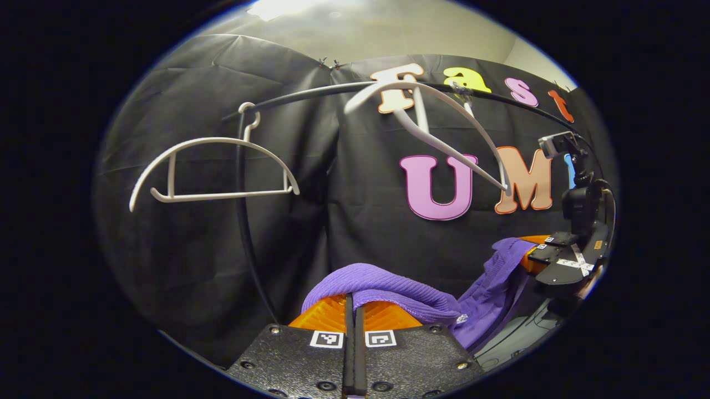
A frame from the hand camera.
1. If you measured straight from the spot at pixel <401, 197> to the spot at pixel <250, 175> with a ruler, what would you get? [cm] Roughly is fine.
55 centimetres.
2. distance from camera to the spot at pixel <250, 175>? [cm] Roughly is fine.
46 centimetres.
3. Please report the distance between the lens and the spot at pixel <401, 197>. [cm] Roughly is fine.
68 centimetres.
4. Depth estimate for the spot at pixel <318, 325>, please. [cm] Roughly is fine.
7 centimetres.
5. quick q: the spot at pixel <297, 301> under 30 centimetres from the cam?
No.
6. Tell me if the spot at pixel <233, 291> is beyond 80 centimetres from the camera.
No.
